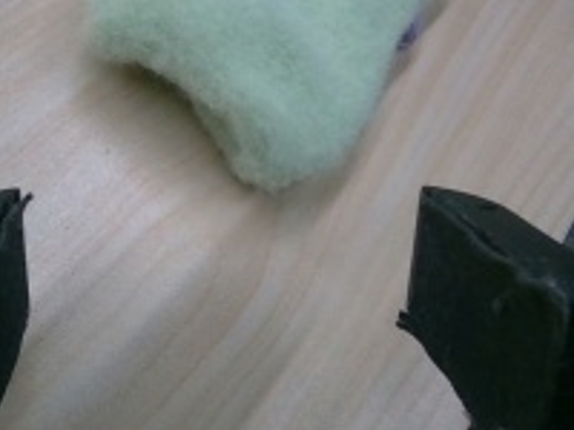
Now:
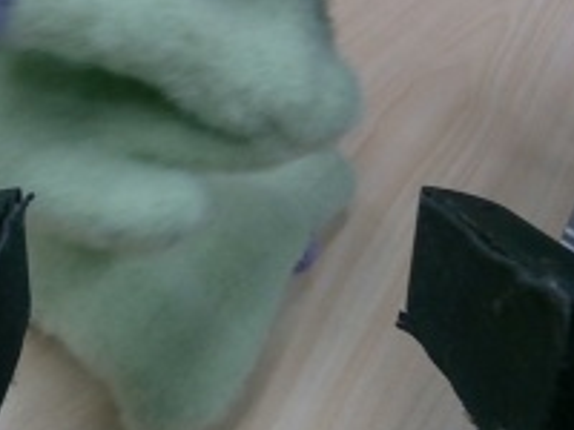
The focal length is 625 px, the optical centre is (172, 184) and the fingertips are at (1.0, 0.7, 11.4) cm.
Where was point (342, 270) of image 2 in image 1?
[441, 55]
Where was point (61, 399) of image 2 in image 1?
[167, 151]
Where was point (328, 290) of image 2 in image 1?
[427, 74]
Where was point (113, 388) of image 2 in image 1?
[222, 140]
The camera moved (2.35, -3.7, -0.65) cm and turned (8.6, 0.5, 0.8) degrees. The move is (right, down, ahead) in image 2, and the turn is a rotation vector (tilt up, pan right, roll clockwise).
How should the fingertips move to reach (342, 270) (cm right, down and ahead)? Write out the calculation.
In image 1: (441, 55)
Lens distortion: small
Without the rotation = (441, 55) rotated by (-8.6, -0.5, -0.8) degrees = (428, 147)
Shift in y = 147 - 270 = -123 px
Pixels from centre = 147 - 184 = -37 px
Depth = (focal length * move down - pixels from centre * move ahead) / shift = (625 * (-3.7) - (-37) * (-0.65)) / (-123) = (-2312.5 - 24.05) / (-123) = -2336.55 / (-123) = 19.0 cm
Right of the camera = (x - centre x) * depth / focal length = (342 - 172) * 19.0 / 625 = 5.2 cm
Down from the camera = (y - centre y) * depth / focal length = (270 - 184) * 19.0 / 625 = 2.6 cm
From the fingertips = (right, down, depth) - fingertips = (5.2, 2.6, 19.0) - (1.0, 0.7, 11.4) = (4.2, 1.9, 7.6) cm
Between the fingers? no
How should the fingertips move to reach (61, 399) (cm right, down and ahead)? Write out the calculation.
In image 1: (167, 151)
Lens distortion: small
Without the rotation = (167, 151) rotated by (-8.6, -0.5, -0.8) degrees = (162, 245)
Shift in y = 245 - 399 = -154 px
Pixels from centre = 245 - 184 = 61 px
Depth = (focal length * move down - pixels from centre * move ahead) / shift = (625 * (-3.7) - 61 * (-0.65)) / (-154) = (-2312.5 - (-39.65)) / (-154) = -2272.85 / (-154) = 14.8 cm
Right of the camera = (x - centre x) * depth / focal length = (61 - 172) * 14.8 / 625 = -2.6 cm
Down from the camera = (y - centre y) * depth / focal length = (399 - 184) * 14.8 / 625 = 5.1 cm
From the fingertips = (right, down, depth) - fingertips = (-2.6, 5.1, 14.8) - (1.0, 0.7, 11.4) = (-3.6, 4.4, 3.4) cm
Between the fingers? no
